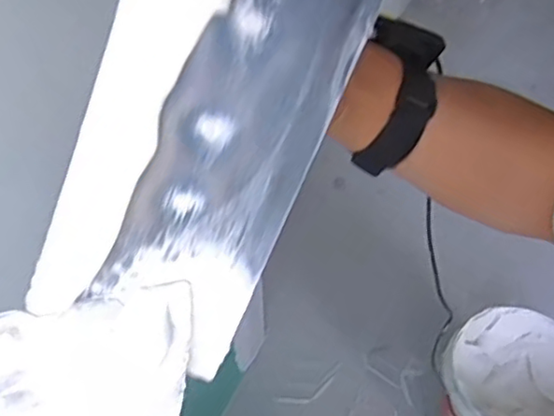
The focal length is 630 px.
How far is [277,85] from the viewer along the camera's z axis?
0.26m

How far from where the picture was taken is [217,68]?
24.7 cm

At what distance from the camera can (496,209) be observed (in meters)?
0.43

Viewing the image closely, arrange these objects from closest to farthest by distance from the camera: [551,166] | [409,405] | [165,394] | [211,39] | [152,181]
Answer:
[211,39] < [152,181] < [165,394] < [551,166] < [409,405]

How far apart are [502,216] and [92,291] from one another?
0.28 m

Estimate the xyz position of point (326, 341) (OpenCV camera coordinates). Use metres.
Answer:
(0.133, 0.352, 1.653)

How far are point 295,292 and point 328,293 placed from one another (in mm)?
87

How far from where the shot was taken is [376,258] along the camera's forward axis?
1.64 meters

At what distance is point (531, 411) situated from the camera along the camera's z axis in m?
1.27

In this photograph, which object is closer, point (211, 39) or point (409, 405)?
point (211, 39)

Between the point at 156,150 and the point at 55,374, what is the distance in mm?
113

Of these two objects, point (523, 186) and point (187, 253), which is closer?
point (187, 253)

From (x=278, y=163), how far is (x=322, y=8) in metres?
0.07

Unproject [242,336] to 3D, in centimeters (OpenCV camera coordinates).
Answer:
(-8.7, 32.9, 163.1)

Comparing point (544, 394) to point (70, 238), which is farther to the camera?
point (544, 394)

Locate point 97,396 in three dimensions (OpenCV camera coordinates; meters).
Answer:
(-0.081, 0.086, 0.293)

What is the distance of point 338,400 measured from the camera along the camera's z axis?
1.59 metres

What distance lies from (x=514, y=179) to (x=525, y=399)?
1047mm

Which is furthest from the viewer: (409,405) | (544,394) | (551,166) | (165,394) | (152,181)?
(409,405)

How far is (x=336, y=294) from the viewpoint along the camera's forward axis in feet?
5.45

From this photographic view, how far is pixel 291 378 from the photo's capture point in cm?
161.8

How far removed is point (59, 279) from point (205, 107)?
0.10 metres

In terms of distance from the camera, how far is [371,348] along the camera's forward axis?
165.3cm
